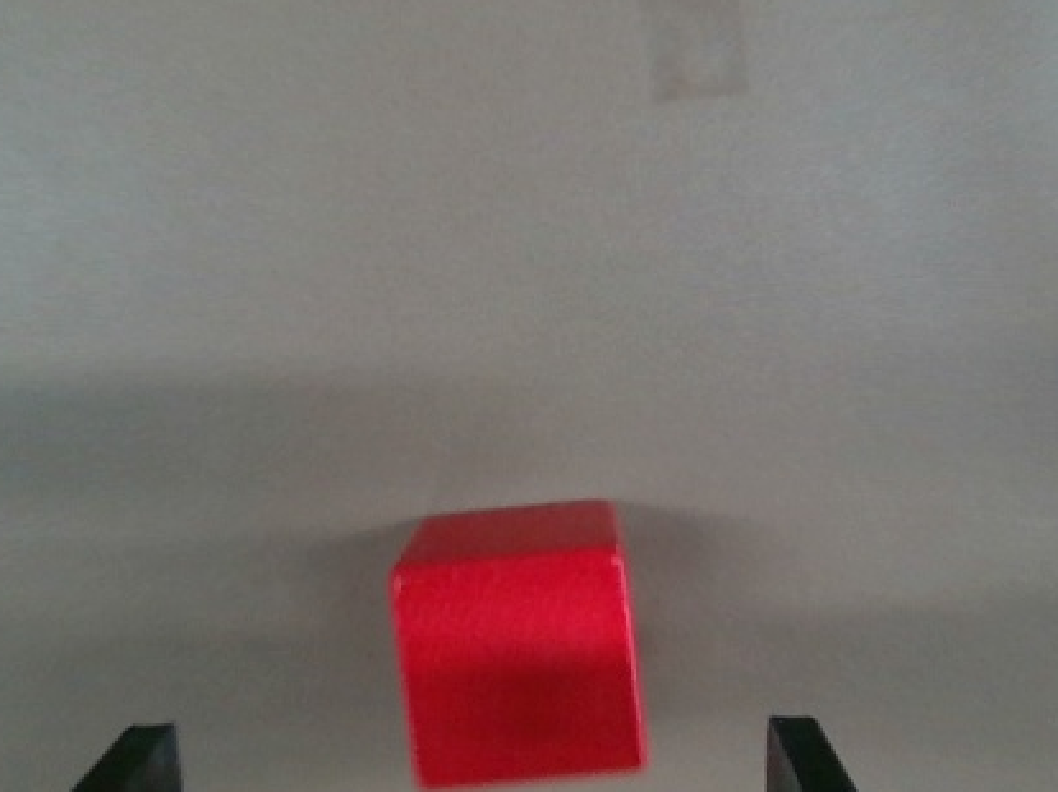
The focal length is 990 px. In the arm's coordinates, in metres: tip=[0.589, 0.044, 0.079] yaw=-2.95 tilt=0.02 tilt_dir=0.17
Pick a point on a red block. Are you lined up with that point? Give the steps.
Red block: at (509, 596)
Spot straight below the gripper: (496, 648)
Error right in the image ~ 0.003 m
Error up in the image ~ 0.011 m
Image right, in the arm's axes = (cos(yaw), sin(yaw)) = (cos(-2.95), sin(-2.95)) = (-0.982, -0.190)
Image up, in the arm's axes = (-sin(yaw), cos(yaw)) = (0.190, -0.982)
Move = error right * image right + error up * image up = 0.003 * (-0.982, -0.190) + 0.011 * (0.190, -0.982) = (-0.001, -0.011) m
Target = tip + move = (0.589, 0.044) + (-0.001, -0.011) = (0.588, 0.033) m
Distance to move = sqrt((-0.001)**2 + (-0.011)**2) = 0.011 m
Lined up (within 0.02 m)? 0.011 < 0.02, so yes
